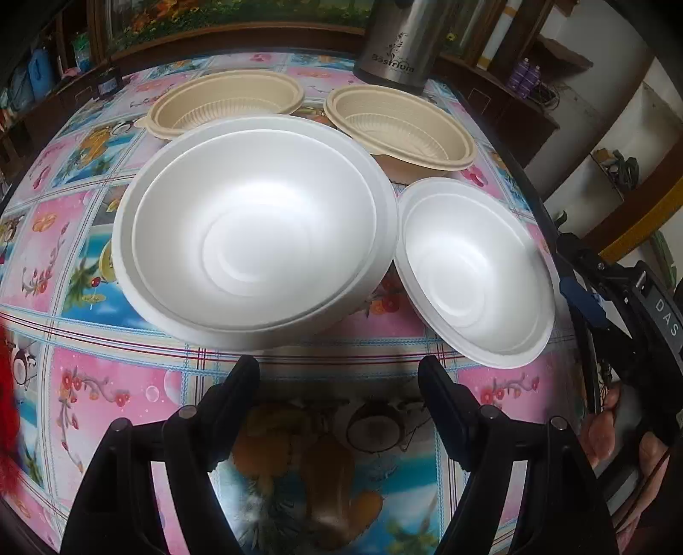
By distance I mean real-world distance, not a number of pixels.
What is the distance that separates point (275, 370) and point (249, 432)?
3.8cm

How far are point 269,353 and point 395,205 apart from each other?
0.337 ft

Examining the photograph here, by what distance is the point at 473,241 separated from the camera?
178 mm

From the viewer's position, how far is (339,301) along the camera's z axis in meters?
0.106

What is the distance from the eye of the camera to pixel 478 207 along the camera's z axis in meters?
0.163

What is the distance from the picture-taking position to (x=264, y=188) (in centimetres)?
15.9

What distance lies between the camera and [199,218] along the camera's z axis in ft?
0.483

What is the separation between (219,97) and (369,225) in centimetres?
23.8

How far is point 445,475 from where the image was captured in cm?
11.9

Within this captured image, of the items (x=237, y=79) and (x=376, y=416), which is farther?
(x=237, y=79)

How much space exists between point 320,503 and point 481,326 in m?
0.148

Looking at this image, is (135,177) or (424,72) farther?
(424,72)

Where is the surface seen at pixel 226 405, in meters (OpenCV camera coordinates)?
(-0.036, 0.037, 0.072)

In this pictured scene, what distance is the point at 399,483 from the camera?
115 mm

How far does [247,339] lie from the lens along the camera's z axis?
0.092 metres

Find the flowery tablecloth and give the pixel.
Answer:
(84, 384)

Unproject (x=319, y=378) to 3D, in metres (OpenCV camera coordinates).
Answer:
(-0.011, 0.048, 0.136)
